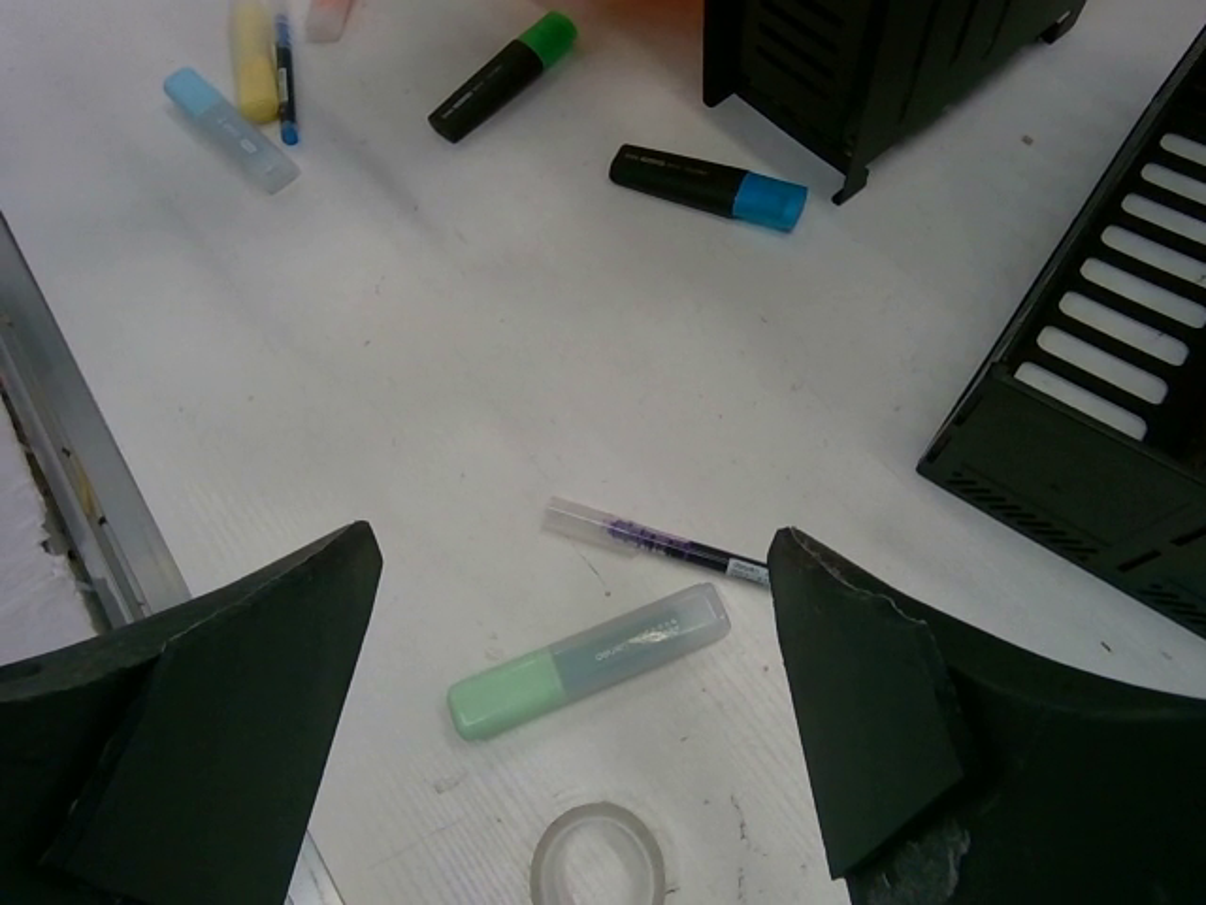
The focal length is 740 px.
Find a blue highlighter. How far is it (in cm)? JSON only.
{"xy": [722, 189], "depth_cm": 38.2}
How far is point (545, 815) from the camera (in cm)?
29.0
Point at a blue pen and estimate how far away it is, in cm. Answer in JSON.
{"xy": [287, 95], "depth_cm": 45.3}
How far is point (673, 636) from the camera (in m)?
0.300
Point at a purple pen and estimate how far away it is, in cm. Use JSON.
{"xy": [592, 526], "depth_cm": 33.4}
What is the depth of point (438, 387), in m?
0.371
